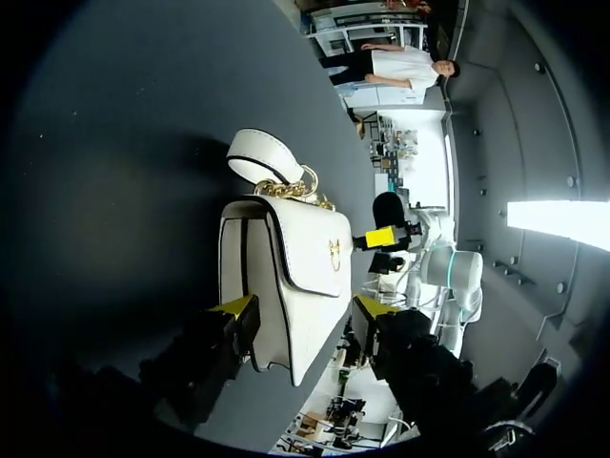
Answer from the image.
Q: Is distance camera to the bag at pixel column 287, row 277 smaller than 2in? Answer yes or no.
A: No.
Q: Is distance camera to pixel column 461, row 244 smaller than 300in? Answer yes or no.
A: Yes.
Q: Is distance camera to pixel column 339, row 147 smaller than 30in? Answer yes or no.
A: Yes.
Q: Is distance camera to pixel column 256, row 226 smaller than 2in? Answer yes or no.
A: No.
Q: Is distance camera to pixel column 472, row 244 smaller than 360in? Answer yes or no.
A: Yes.
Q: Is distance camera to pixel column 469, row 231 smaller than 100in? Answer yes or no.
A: No.
